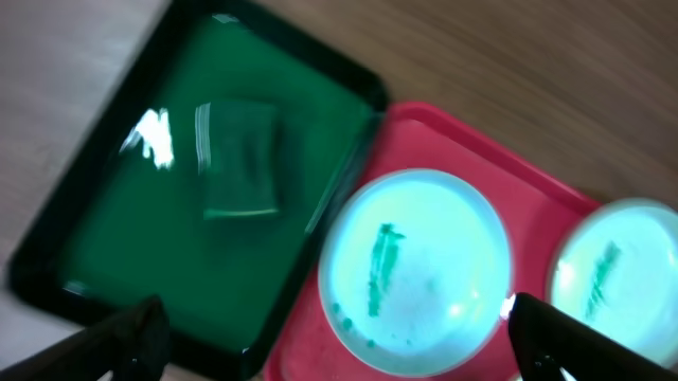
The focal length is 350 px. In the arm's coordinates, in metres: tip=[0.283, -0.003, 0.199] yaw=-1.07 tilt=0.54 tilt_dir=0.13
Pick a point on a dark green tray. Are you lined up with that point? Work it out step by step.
Dark green tray: pixel (121, 245)
Spot straight below the gripper: (286, 240)
Offset right in the picture ≈ -0.130 m
Offset up in the picture ≈ -0.003 m
Picture right, in the arm's axes = (cos(yaw), sin(yaw)) = (cos(-1.07), sin(-1.07)) = (0.480, -0.877)
Picture up, in the arm's axes = (-sin(yaw), cos(yaw)) = (0.877, 0.480)
Move = offset right × picture right + offset up × picture up = -0.130 × (0.480, -0.877) + (-0.003) × (0.877, 0.480) = (-0.065, 0.113) m
Goal = tip + move = (0.283, -0.003) + (-0.065, 0.113) = (0.218, 0.110) m
Length of the move = √((-0.065)² + 0.113²) = 0.130 m
Lined up (within 0.02 m)? 0.130 ≥ 0.02, so no
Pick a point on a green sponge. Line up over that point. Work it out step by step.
Green sponge: pixel (236, 123)
Spot straight below the gripper: (286, 240)
Offset right in the picture ≈ -0.043 m
Offset up in the picture ≈ 0.095 m
Picture right, in the arm's axes = (cos(yaw), sin(yaw)) = (cos(-1.07), sin(-1.07)) = (0.480, -0.877)
Picture up, in the arm's axes = (-sin(yaw), cos(yaw)) = (0.877, 0.480)
Move = offset right × picture right + offset up × picture up = -0.043 × (0.480, -0.877) + 0.095 × (0.877, 0.480) = (0.063, 0.083) m
Goal = tip + move = (0.283, -0.003) + (0.063, 0.083) = (0.346, 0.080) m
Length of the move = √(0.063² + 0.083²) = 0.104 m
Lined up before the move (within 0.02 m)? 0.104 ≥ 0.02, so no
